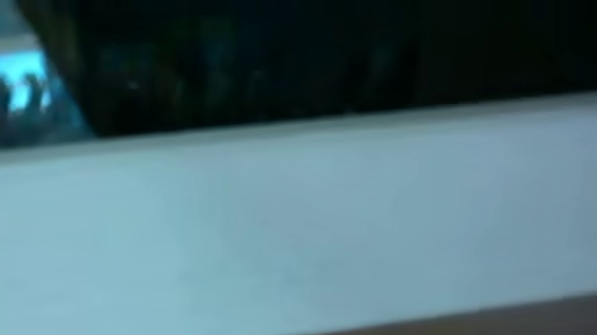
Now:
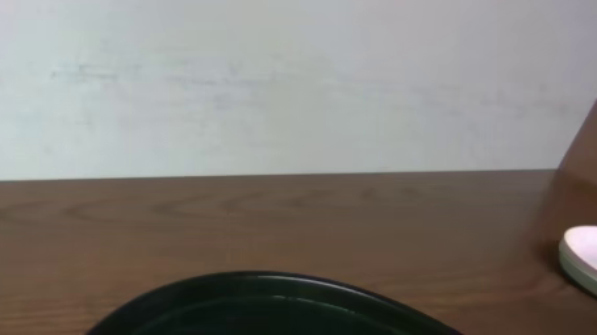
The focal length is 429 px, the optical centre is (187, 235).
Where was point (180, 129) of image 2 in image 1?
[260, 308]
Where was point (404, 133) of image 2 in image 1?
[468, 279]
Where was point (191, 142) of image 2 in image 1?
[270, 316]
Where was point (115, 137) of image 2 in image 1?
[207, 321]
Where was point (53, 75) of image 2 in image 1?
[158, 286]
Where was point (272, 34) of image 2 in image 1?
[326, 227]
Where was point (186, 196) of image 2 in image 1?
out of view
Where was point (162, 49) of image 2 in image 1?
[238, 254]
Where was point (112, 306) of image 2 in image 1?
out of view
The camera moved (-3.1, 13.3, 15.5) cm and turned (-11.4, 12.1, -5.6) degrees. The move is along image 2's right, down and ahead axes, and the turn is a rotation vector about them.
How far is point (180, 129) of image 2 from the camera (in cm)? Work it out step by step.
Match in image 1: (260, 308)
Lens distortion: small
With the camera's turn undone = (260, 308) rotated by (11.4, -12.1, 5.6) degrees = (165, 224)
Shift in y = 224 − 129 = 95 px
Pixels from centre = 224 − 235 = -11 px
Depth = (focal length × move down − pixels from centre × move ahead) ÷ shift = (429 × 13.3 − (-11) × 15.5) ÷ 95 = (5705.7 − (-170.5)) ÷ 95 = 5876.2 ÷ 95 = 61.9 cm
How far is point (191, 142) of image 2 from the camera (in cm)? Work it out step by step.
Match in image 1: (270, 316)
Lens distortion: small
With the camera's turn undone = (270, 316) rotated by (11.4, -12.1, 5.6) degrees = (174, 232)
Shift in y = 232 − 142 = 90 px
Pixels from centre = 232 − 235 = -3 px
Depth = (focal length × move down − pixels from centre × move ahead) ÷ shift = (429 × 13.3 − (-3) × 15.5) ÷ 90 = (5705.7 − (-46.5)) ÷ 90 = 5752.2 ÷ 90 = 63.9 cm
